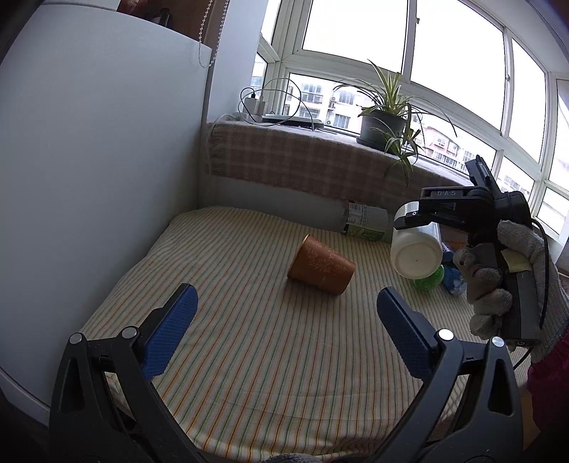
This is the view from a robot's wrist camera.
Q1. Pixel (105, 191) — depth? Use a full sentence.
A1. The distance from the camera to pixel (105, 191) is 9.6 inches.

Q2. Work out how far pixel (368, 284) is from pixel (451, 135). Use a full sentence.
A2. The distance from pixel (368, 284) to pixel (451, 135) is 55.7 inches.

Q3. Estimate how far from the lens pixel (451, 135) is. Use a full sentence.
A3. From where the picture was taken, pixel (451, 135) is about 41.9 inches away.

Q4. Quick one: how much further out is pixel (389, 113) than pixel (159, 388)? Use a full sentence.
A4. In this image, pixel (389, 113) is behind pixel (159, 388) by roughly 14.4 inches.

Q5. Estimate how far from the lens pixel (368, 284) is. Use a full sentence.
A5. The distance between the lens and pixel (368, 284) is 13.6 inches.

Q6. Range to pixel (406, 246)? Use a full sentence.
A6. The camera depth at pixel (406, 246) is 8.9 inches.

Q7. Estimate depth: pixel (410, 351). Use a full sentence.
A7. Pixel (410, 351) appears at a camera distance of 2.6 inches.

